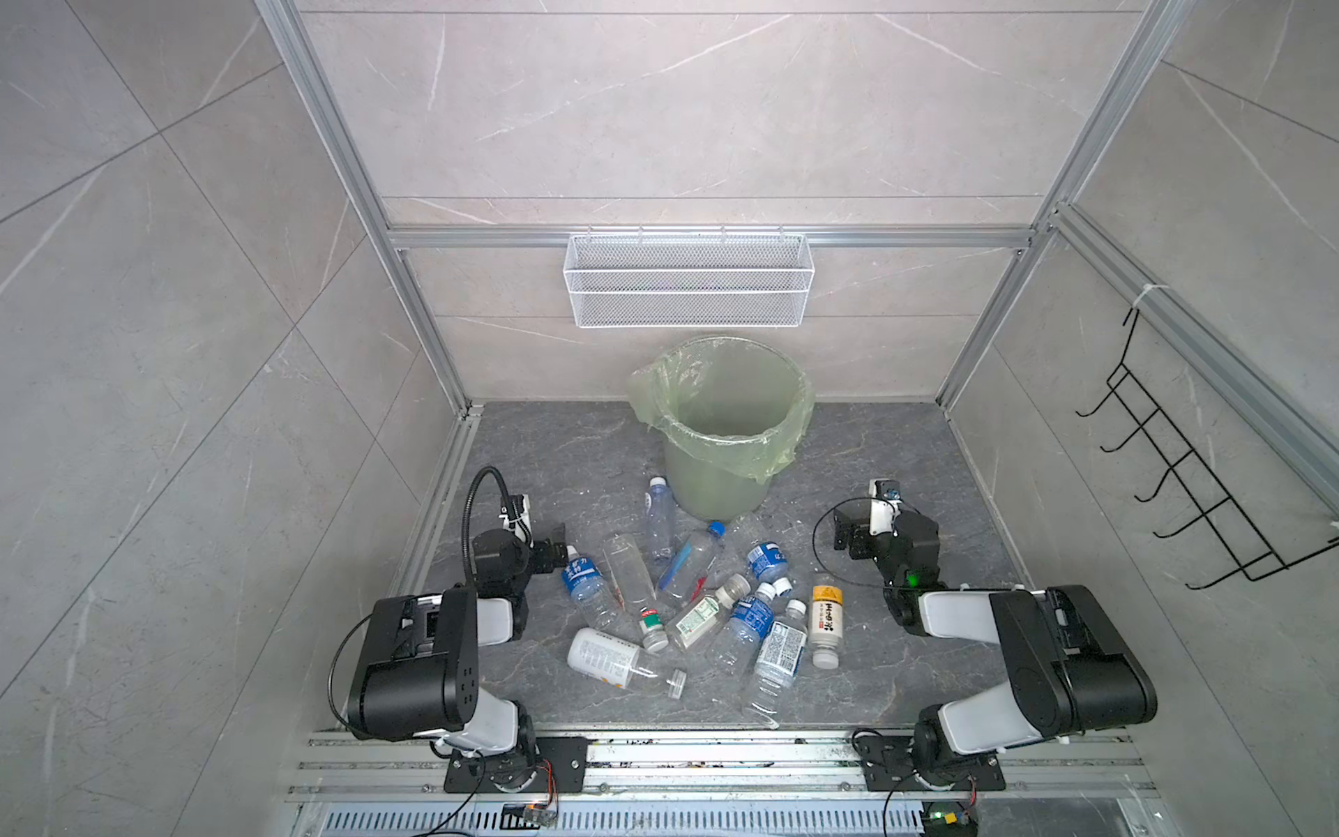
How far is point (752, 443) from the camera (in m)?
0.785
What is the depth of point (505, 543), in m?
0.741
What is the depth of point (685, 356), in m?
0.943
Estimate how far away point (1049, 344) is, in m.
0.946
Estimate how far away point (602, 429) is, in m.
1.172
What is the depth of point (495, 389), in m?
1.241
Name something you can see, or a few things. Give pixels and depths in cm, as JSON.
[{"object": "white wire mesh shelf", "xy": [684, 287], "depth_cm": 95.3}, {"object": "black wire hook rack", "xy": [1146, 416], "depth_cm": 73.9}, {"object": "clear bottle blue cap", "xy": [694, 554], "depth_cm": 95.7}, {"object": "green plastic bin liner", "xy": [738, 401], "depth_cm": 104.5}, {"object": "grey mesh waste bin", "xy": [710, 489], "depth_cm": 87.2}, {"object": "purple Ganten water bottle", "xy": [660, 507], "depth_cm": 102.8}]
